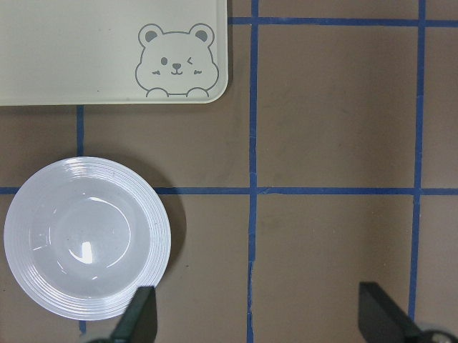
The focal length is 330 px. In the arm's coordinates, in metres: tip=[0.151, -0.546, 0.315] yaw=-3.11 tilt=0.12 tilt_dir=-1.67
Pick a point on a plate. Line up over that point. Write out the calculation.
Plate: at (88, 228)
Spot straight below the gripper: (236, 214)
Gap right in the image ≈ -0.210 m
Gap up in the image ≈ -0.014 m
Image right, in the arm's axes = (cos(yaw), sin(yaw)) = (cos(-3.11), sin(-3.11)) = (-1.000, -0.032)
Image up, in the arm's axes = (-sin(yaw), cos(yaw)) = (0.032, -1.000)
Move = gap right × image right + gap up × image up = -0.210 × (-1.000, -0.032) + (-0.014) × (0.032, -1.000) = (0.210, 0.021) m
New position = tip + move = (0.151, -0.546) + (0.210, 0.021) = (0.361, -0.525) m
Distance to move = √(0.210² + 0.021²) = 0.211 m
Lined up before moving (within 0.02 m)? 0.211 ≥ 0.02, so no
